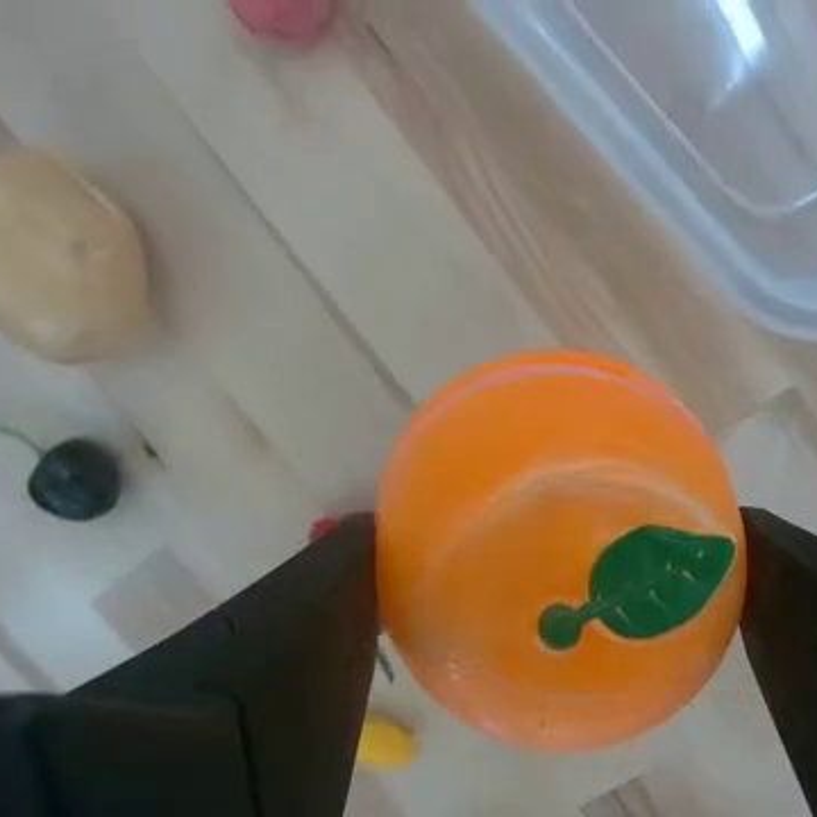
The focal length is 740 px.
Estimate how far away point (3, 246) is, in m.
0.181
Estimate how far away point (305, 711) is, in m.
0.072
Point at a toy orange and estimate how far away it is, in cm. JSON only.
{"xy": [552, 545], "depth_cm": 8.6}
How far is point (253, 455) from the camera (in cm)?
22.5
